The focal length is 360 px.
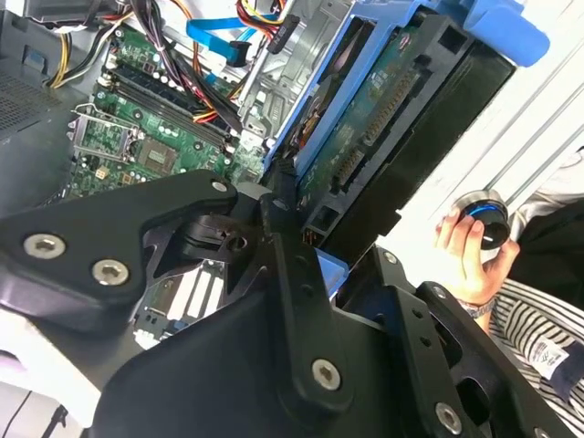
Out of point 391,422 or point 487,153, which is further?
point 487,153

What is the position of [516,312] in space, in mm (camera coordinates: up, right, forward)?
(-190, 453, 716)

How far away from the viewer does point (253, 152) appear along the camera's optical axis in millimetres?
434

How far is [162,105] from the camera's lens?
1.274 feet

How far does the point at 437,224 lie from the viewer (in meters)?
0.50

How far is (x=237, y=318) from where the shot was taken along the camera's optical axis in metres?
0.07

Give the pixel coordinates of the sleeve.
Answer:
(534, 319)

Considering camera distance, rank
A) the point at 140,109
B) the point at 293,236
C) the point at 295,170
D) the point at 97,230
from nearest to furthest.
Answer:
the point at 97,230 → the point at 293,236 → the point at 295,170 → the point at 140,109

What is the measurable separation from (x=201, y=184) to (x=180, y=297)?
40.2cm

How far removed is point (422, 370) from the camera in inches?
2.89

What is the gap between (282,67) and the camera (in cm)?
38.8

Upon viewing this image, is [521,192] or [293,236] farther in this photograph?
[521,192]

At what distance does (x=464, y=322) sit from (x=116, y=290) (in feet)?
0.31

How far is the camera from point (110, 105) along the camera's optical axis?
0.41 m

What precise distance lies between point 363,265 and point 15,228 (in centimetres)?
9.4

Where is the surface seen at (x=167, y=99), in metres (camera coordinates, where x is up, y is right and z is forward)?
(0.124, -0.130, 0.381)

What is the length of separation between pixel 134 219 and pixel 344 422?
0.06 meters

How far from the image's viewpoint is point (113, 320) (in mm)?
63
